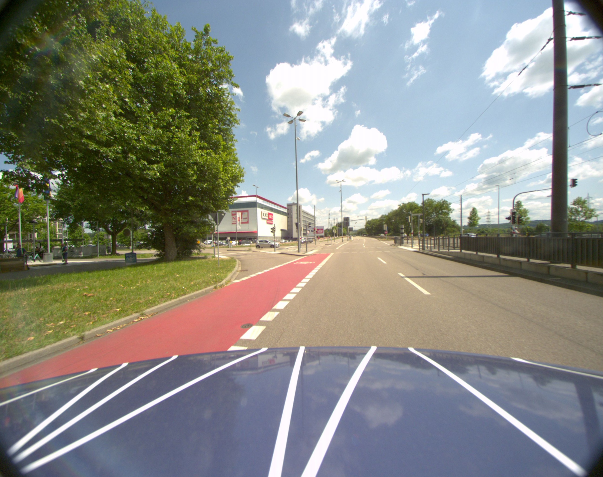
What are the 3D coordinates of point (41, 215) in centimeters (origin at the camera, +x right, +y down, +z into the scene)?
(-4595, -452, 3724)

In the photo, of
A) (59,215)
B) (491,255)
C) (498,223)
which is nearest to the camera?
(491,255)

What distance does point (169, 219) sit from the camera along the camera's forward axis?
13.8 metres

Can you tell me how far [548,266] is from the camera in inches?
246

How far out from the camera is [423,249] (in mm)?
16997

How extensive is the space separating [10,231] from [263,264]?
51.6 m

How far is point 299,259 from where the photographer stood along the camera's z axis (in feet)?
54.6

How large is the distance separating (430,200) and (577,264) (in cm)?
8444

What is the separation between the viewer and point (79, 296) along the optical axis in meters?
5.59

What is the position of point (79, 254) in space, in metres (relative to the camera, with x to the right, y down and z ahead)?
(-31.17, 1.89, 29.55)

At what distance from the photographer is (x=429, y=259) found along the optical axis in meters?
12.8

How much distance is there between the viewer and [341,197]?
163 feet

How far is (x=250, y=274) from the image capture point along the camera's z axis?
10.4 meters

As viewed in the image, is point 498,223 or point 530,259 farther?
point 498,223

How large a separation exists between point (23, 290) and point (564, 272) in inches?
639

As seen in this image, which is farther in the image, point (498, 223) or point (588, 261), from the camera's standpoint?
point (498, 223)

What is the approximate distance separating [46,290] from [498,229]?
2714 inches

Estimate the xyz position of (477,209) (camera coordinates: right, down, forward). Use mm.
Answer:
(47881, -8402, 57847)

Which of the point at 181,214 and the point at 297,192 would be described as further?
the point at 297,192

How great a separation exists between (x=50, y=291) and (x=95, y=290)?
1.47 meters

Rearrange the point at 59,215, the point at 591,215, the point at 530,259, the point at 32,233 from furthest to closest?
the point at 32,233 > the point at 591,215 > the point at 59,215 > the point at 530,259

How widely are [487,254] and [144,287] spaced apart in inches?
524

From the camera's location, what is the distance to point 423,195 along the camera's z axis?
17.1 m
